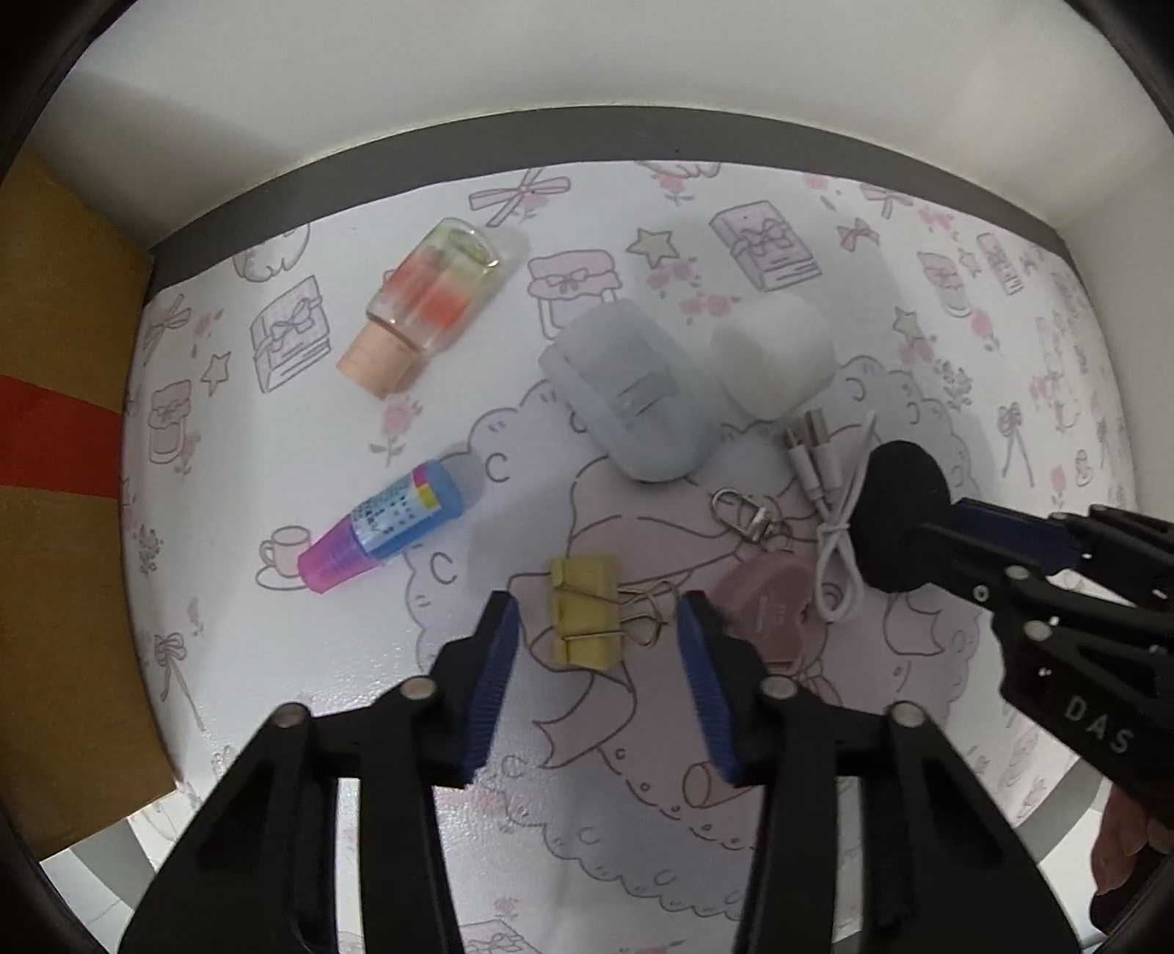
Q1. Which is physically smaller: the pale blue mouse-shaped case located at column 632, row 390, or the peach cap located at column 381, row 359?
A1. peach cap

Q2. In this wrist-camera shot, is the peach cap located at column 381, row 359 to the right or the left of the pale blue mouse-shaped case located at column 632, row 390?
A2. left

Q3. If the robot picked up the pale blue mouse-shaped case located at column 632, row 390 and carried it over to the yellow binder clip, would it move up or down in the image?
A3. down

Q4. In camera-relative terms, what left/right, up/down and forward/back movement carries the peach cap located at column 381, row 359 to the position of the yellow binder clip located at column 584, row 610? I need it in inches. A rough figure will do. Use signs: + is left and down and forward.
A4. -2, 3, 0

